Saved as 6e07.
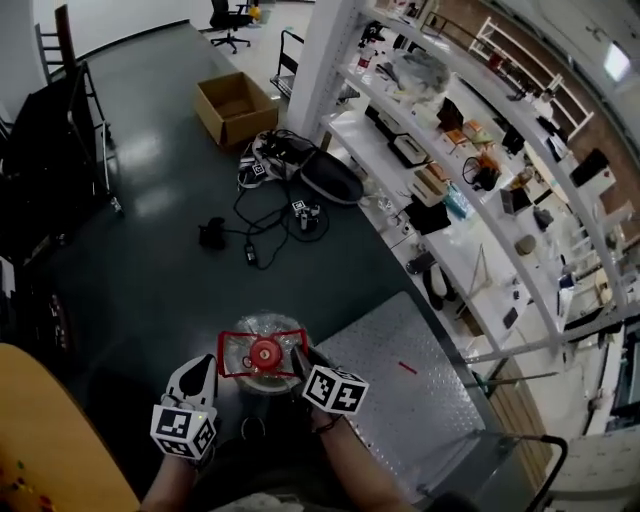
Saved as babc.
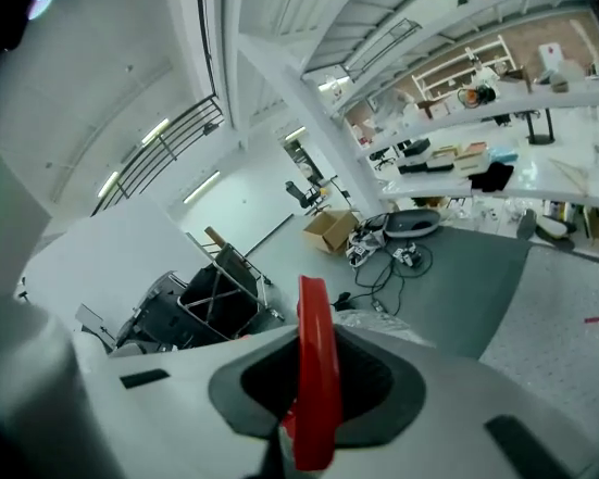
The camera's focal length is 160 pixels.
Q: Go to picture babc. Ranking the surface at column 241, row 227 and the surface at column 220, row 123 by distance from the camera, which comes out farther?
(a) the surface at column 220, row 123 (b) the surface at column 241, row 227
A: b
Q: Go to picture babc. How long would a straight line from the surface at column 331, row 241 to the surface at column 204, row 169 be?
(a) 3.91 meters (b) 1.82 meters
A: a
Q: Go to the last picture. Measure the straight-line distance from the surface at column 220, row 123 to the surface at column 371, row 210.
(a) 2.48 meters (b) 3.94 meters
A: b
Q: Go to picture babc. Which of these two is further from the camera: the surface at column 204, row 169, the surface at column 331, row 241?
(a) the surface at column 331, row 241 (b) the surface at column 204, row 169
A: b
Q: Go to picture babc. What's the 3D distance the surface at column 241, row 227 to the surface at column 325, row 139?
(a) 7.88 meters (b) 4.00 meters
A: b
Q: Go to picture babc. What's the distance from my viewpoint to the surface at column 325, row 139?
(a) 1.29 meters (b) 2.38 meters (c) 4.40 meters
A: a
